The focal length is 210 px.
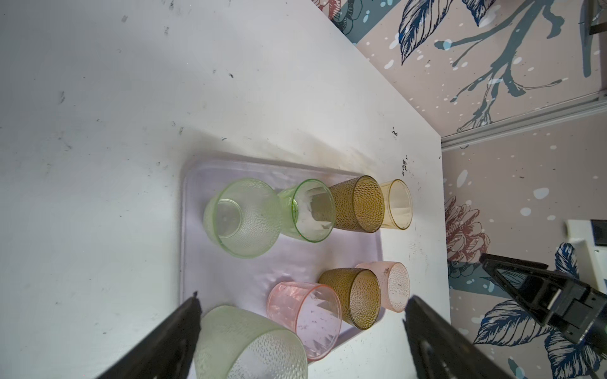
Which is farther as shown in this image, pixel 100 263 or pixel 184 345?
pixel 100 263

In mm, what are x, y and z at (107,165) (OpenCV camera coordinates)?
(-192, -17, 211)

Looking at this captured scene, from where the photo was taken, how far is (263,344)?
16.5cm

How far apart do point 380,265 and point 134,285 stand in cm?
34.2

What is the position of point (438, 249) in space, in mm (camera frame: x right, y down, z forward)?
(426, 191, 668)

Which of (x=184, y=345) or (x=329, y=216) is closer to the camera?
(x=184, y=345)

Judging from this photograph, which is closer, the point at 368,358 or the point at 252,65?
the point at 252,65

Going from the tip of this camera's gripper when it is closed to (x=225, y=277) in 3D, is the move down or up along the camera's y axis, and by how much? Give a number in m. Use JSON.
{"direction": "down", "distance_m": 0.056}

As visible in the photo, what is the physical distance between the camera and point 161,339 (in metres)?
0.07

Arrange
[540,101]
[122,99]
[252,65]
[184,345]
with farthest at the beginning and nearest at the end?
[540,101] > [252,65] > [122,99] > [184,345]

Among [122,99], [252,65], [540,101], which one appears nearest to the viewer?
[122,99]

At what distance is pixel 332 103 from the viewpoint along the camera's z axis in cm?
44.1

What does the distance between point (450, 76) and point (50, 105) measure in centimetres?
79.4

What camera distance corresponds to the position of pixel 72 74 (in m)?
0.20

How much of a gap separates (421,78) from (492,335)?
2.392ft

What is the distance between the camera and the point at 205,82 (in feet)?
0.93

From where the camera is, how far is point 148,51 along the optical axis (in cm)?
24.6

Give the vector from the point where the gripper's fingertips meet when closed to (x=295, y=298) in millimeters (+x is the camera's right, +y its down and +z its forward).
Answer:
(-7, 74, 156)

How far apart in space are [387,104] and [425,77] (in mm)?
145

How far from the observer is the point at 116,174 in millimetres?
214

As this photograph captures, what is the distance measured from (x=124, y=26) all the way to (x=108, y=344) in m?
0.30

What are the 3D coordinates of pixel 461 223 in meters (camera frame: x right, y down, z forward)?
(0.561, 0.129, 0.752)

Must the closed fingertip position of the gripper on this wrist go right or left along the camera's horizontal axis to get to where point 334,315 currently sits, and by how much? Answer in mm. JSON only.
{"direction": "right", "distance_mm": 42}

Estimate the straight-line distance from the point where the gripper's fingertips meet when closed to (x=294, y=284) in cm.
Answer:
20.5

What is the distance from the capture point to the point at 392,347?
0.46 m

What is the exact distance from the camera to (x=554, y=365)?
0.52 metres
